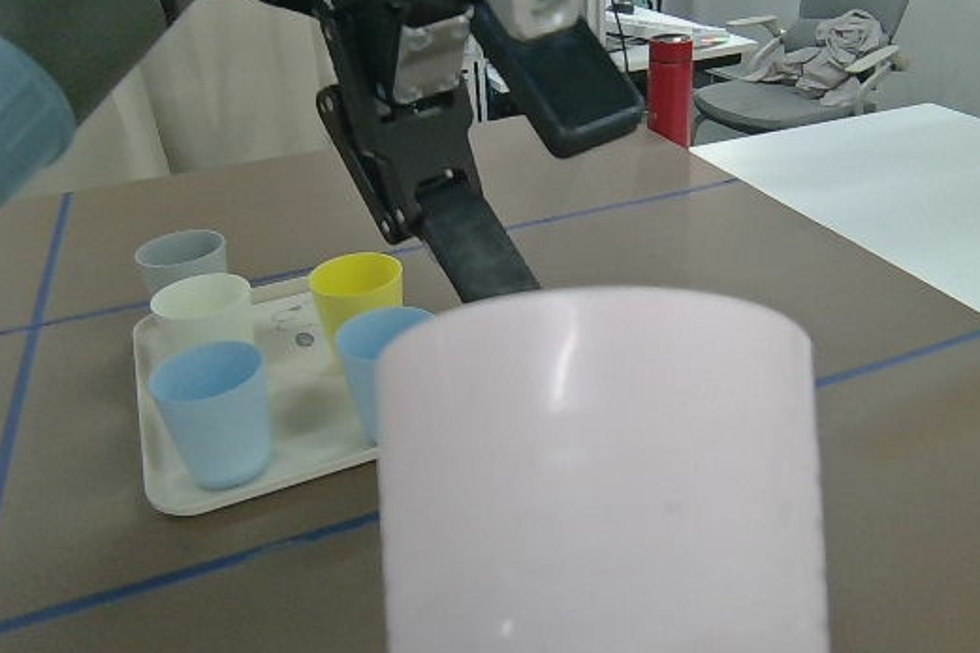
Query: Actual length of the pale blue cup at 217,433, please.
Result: It's 10.3 centimetres long.
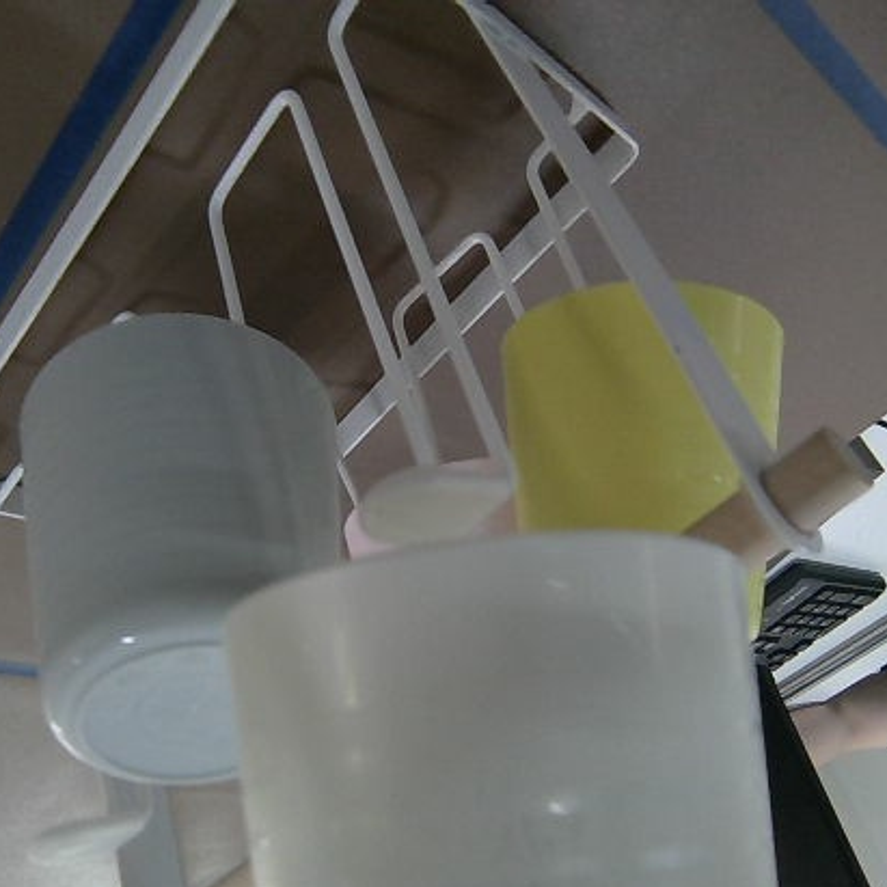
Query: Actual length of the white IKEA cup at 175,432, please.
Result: It's 10.0 centimetres long.
